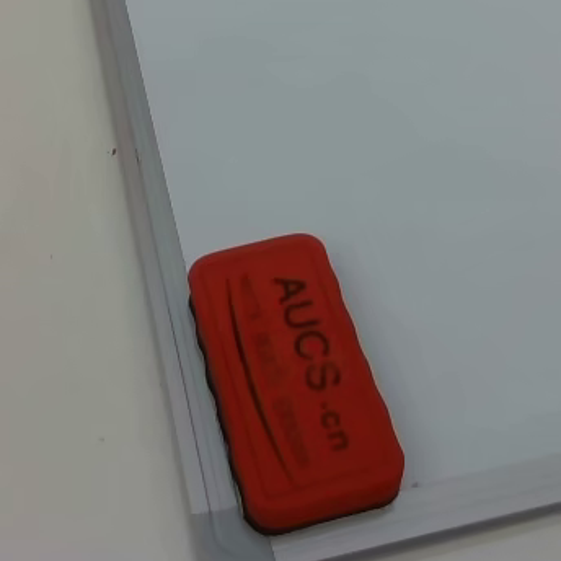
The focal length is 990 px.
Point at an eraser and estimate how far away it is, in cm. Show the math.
Location: (295, 379)
Edge pixels: (259, 242), (332, 519)
Span in the image = sqrt((332 - 259)^2 + (519 - 242)^2) = 286 px
Physical span ≈ 11.0 cm
Distance = focal length * physical span / span in the image = 990 * 11.0 / 286 = 38.1 cm
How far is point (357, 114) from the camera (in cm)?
45.4
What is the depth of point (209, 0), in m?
0.503
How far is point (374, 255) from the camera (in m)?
0.405
